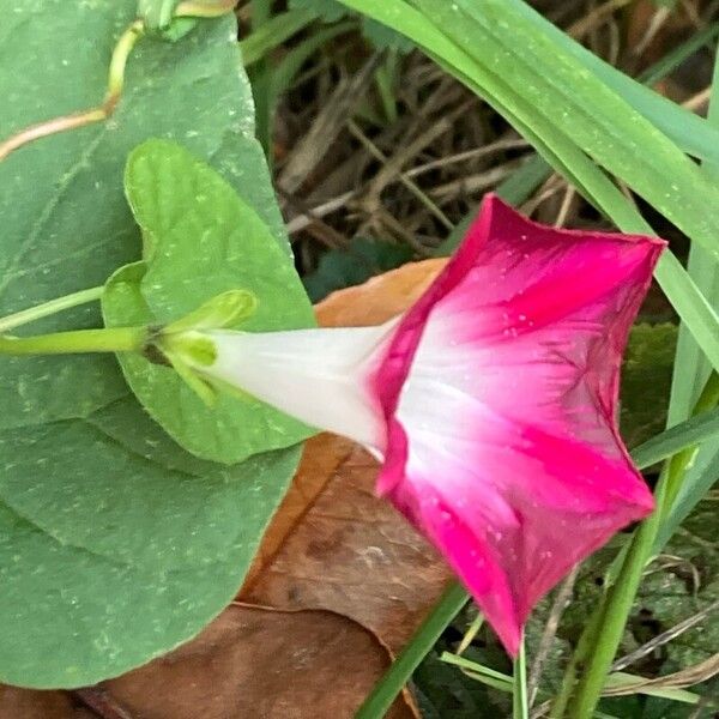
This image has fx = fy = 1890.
depth of the flower tube
Round it.
Looks like 18 cm.
Does the green leaf at (x=192, y=277) lie beyond 40 cm of the camera? Write 1 for yes and 0 for no.
0
the depth at the green sepal at (x=217, y=313)? Round it.
The camera is 18 cm from the green sepal at (x=217, y=313).
Where along the depth axis is the dry brown leaf at (x=345, y=508), counting from the camera? Round it.
I'd say 24 cm.
Let me know whether the surface at (x=180, y=126) is farther from the camera than 27 cm. Write 1 for yes and 0 for no.
0
Which one is deeper in the image, the surface at (x=207, y=333) or the surface at (x=54, y=408)?
I'd go with the surface at (x=54, y=408).
depth of the surface at (x=40, y=163)
Round it.
Around 21 cm.
how far is the surface at (x=54, y=408) from the dry brown leaf at (x=345, y=508) in real life
Round it.
I'd say 5 cm.
